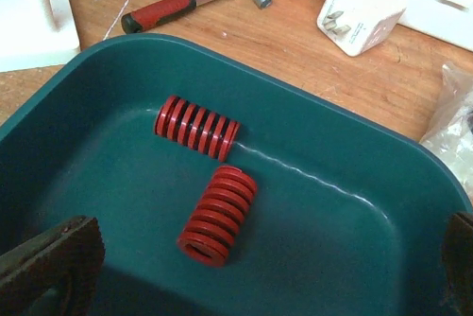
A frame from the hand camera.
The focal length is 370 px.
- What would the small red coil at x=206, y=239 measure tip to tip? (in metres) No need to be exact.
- 0.06 metres
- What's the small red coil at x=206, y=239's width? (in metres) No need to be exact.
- 0.03 metres
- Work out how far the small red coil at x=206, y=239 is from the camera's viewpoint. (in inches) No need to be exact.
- 8 inches
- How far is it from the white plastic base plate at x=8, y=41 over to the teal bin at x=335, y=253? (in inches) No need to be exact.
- 10 inches
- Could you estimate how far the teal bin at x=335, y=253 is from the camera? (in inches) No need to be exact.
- 9 inches
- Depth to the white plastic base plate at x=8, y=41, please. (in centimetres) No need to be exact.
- 25 centimetres
